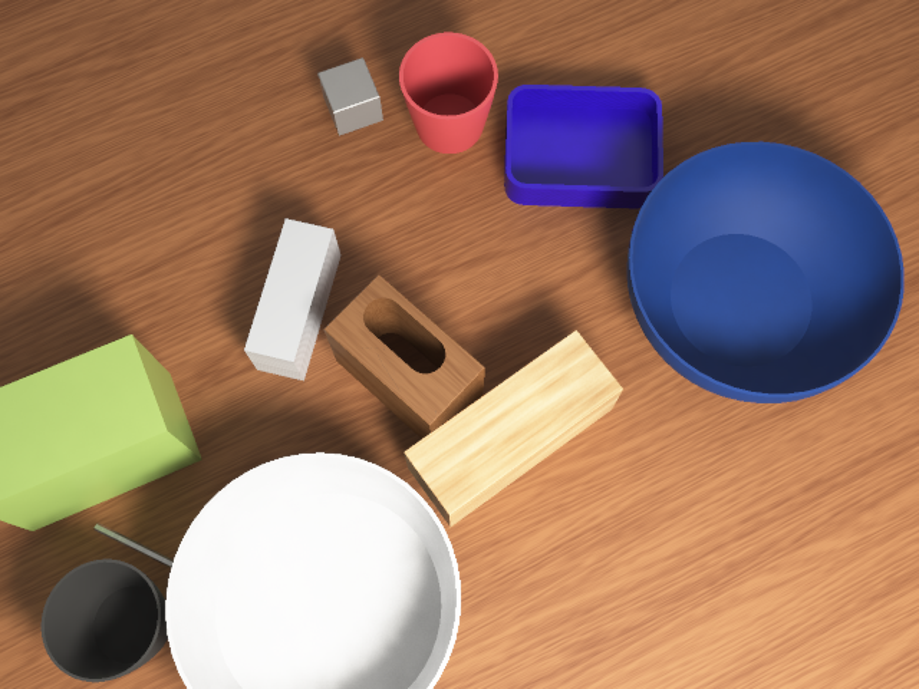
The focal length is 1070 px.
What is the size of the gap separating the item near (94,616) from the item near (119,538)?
14 millimetres.
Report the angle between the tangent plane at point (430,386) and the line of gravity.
90°.
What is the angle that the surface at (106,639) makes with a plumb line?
90°.
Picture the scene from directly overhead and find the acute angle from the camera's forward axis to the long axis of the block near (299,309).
14°.
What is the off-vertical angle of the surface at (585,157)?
90°.
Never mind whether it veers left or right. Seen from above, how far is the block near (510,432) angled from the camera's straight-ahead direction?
55°.
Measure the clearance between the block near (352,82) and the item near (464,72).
17 millimetres.
